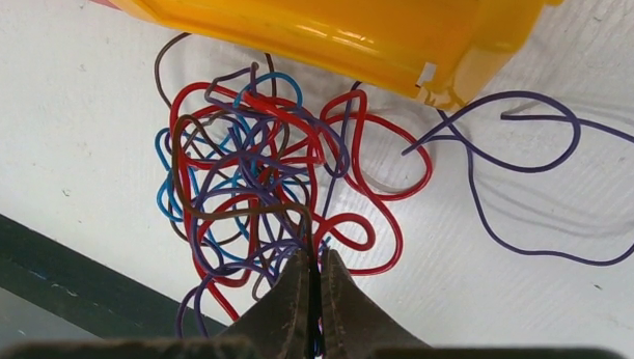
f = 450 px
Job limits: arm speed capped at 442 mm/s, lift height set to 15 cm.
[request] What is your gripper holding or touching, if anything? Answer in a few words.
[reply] Some of the tangled cords
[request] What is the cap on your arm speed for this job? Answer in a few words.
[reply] 442 mm/s
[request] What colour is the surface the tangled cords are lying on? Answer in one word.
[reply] White
[request] As seen in the photo, which lies farther from the camera: the yellow bin near x=295, y=12 or the point at x=489, y=336?
[reply] the point at x=489, y=336
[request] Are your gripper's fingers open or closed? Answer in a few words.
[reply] Closed, or nearly so
